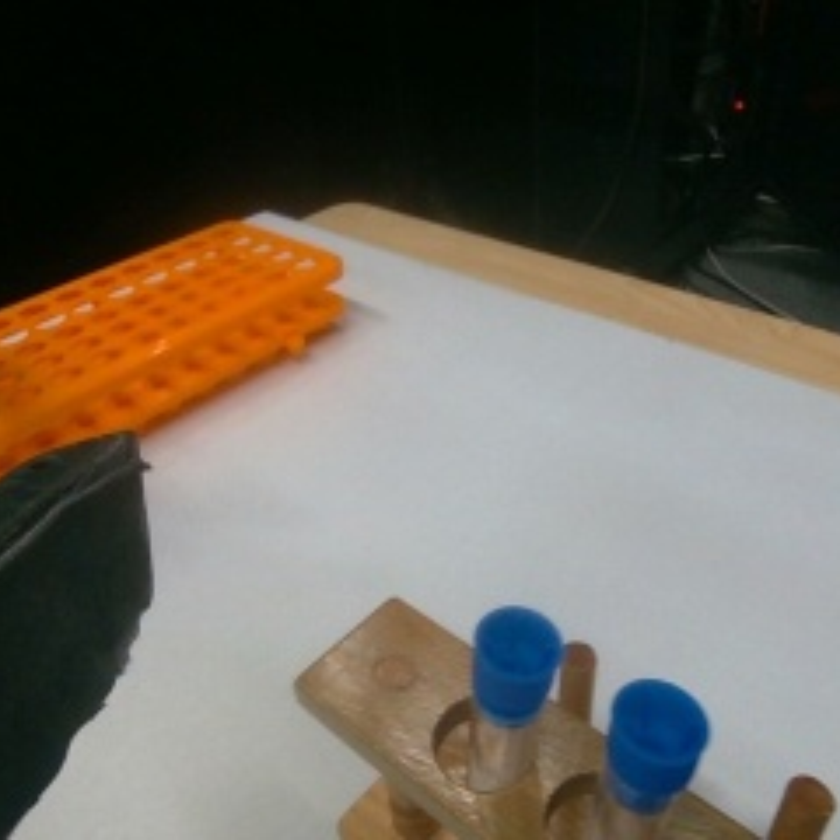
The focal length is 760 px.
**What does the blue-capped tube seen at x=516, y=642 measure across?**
Roughly 0.013 m

